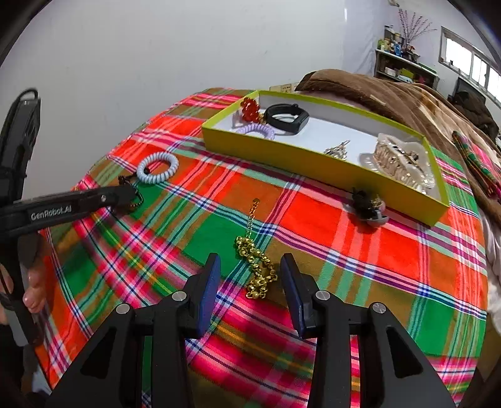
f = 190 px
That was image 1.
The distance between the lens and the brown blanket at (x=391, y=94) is 0.344 m.
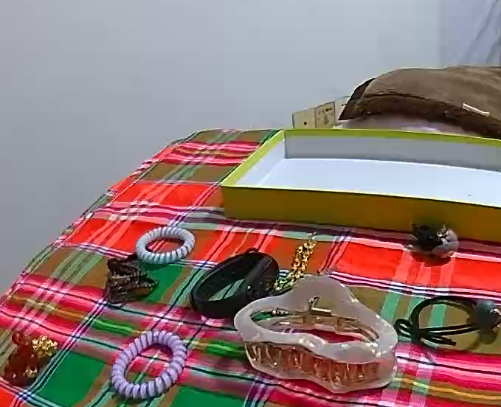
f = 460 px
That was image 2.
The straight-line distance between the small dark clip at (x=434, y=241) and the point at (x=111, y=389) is 0.243 m.
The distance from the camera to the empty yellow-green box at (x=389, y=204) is 0.337 m.
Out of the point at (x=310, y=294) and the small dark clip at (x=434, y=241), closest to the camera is the point at (x=310, y=294).
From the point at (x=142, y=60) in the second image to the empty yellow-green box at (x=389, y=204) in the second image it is 0.869 m.
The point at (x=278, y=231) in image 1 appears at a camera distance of 0.143 m.
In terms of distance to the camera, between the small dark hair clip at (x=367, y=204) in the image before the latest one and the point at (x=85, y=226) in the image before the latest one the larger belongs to the point at (x=85, y=226) in the image before the latest one.
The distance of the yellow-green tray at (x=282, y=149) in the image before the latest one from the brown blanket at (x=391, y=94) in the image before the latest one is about 0.456 m.
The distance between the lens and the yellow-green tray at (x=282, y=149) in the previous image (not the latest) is 0.169 m.
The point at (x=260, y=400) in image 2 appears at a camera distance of 0.227 m.
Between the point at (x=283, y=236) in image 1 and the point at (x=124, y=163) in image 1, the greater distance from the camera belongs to the point at (x=124, y=163) in image 1.
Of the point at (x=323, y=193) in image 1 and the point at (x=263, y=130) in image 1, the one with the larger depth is the point at (x=263, y=130) in image 1.
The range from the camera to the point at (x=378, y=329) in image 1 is 0.050 m.
